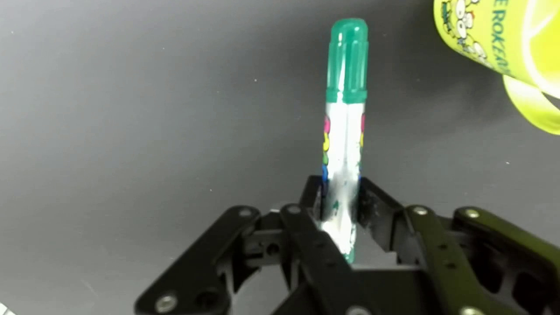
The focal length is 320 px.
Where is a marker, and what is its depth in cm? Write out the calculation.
Pixel: (346, 126)
Endpoints: (324, 139), (363, 141)
Apparent span = √((363 − 324)² + (141 − 139)²) = 39 px
Real span ≈ 1.8 cm
Depth = focal length × real span / apparent span = 320 × 1.8 / 39 = 14.8 cm
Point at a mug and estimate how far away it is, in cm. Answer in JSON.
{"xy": [486, 39], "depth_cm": 16.1}
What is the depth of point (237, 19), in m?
0.222
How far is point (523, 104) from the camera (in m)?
0.211
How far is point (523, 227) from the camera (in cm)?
31.3
